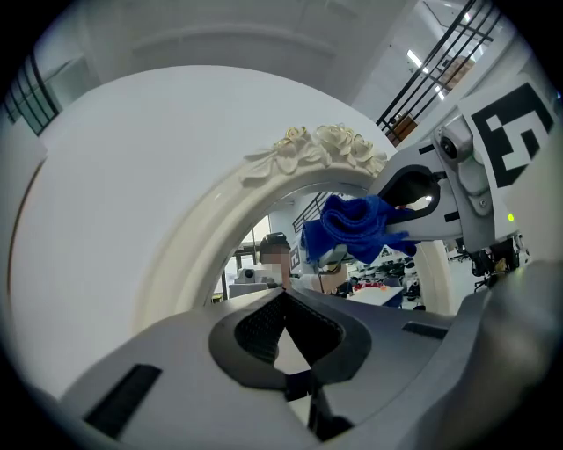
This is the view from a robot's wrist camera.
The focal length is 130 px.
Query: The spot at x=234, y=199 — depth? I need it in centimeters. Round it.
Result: 11 centimetres
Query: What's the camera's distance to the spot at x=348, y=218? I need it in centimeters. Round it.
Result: 12 centimetres
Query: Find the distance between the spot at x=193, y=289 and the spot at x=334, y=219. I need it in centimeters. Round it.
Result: 13 centimetres
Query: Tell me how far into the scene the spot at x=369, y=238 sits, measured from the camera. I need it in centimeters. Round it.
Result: 10 centimetres
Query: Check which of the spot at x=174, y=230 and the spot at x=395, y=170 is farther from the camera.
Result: The spot at x=395, y=170
